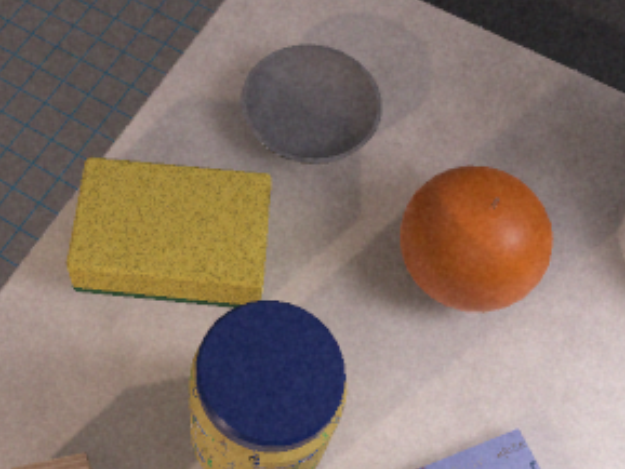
Which one is deeper in the image, point (364,392) or the jar at (264,398)? point (364,392)
Find the distance between the sponge at (169,232) and the camera. Answer in meters. Leave out the unit. 0.551
Depth reading at the bowl at (312,104) (meters)? Leave out the unit. 0.636
I'm trying to tell which is farther from the camera, point (312,422) or point (3,126). point (3,126)
Of point (241,275) and point (424,163), which is a longer way from the camera? point (424,163)
Which lies at a shorter distance from the camera: point (463,217) or point (314,377)? point (314,377)
